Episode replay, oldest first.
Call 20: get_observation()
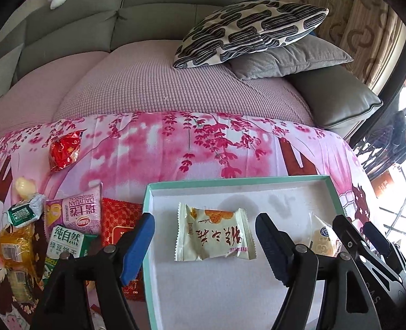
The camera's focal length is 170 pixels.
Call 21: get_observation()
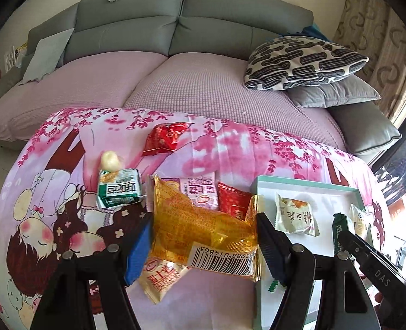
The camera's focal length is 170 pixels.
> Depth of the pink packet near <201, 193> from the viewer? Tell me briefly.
Close to 8.5 inches.
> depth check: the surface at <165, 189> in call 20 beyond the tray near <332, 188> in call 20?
no
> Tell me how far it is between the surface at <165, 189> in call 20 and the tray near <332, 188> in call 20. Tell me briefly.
Best guess: 10.6 inches.
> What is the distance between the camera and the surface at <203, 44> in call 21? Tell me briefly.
26.9 inches from the camera.
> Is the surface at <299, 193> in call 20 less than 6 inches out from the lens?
no
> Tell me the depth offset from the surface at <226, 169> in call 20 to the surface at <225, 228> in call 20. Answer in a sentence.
I'd say -2.7 inches.
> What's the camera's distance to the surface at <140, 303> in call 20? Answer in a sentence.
It's about 5.0 inches away.
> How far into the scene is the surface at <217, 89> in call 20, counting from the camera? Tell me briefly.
Around 13.8 inches.
